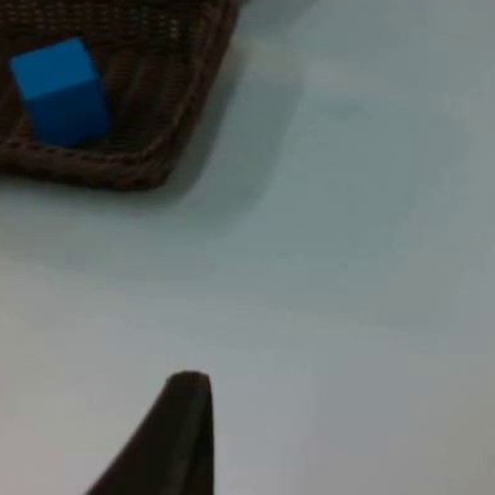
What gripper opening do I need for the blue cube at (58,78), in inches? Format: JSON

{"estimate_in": 2.0}

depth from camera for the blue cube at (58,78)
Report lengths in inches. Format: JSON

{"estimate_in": 20.3}

